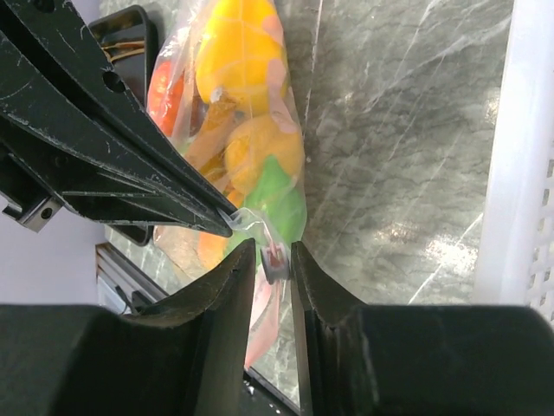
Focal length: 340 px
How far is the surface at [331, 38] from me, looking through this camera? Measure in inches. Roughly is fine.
11

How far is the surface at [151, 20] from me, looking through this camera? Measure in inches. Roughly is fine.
19

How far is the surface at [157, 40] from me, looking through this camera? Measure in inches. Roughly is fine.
18

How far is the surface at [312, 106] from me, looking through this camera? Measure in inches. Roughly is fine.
12

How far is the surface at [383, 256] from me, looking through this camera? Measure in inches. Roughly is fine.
10

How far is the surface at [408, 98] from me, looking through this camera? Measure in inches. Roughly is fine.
9

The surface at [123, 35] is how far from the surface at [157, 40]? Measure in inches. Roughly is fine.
5

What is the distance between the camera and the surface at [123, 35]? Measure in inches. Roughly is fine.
21

